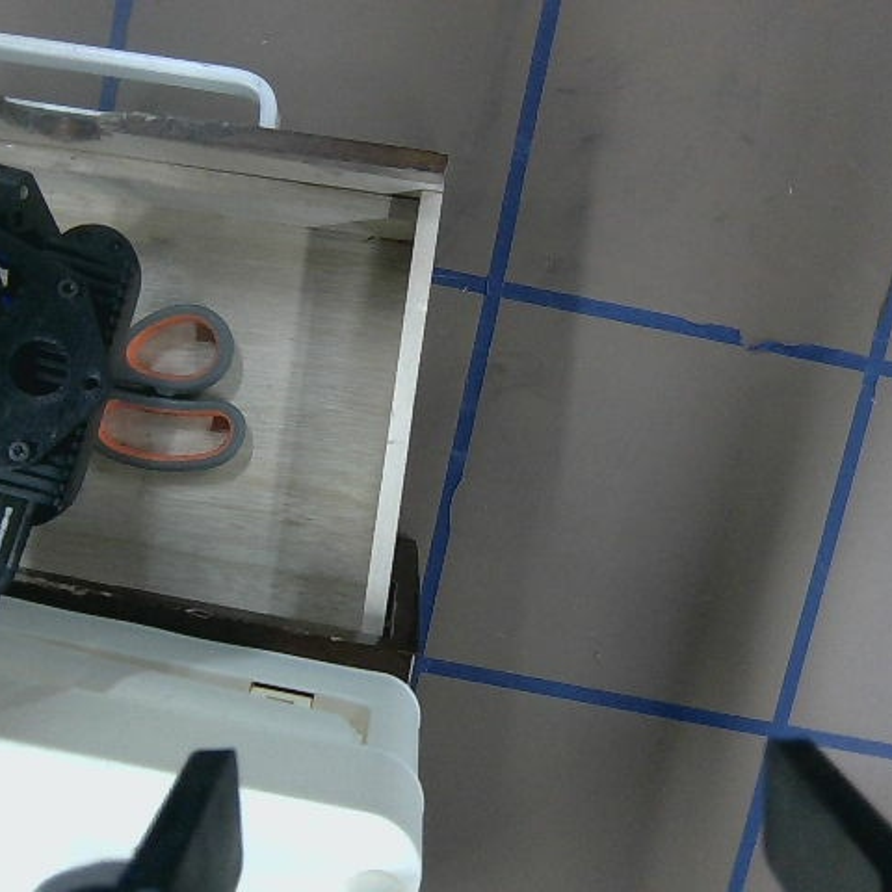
What lateral correction lines the TCP up with the scissors seen at (166, 391)? Use millimetres. Answer in JSON. Positive means right.
Answer: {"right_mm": -138}
If the hand keeps moving straight where it points, how far until the fingertips are level with the scissors seen at (166, 391)? Use millimetres. Answer in JSON.
Answer: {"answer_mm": 252}
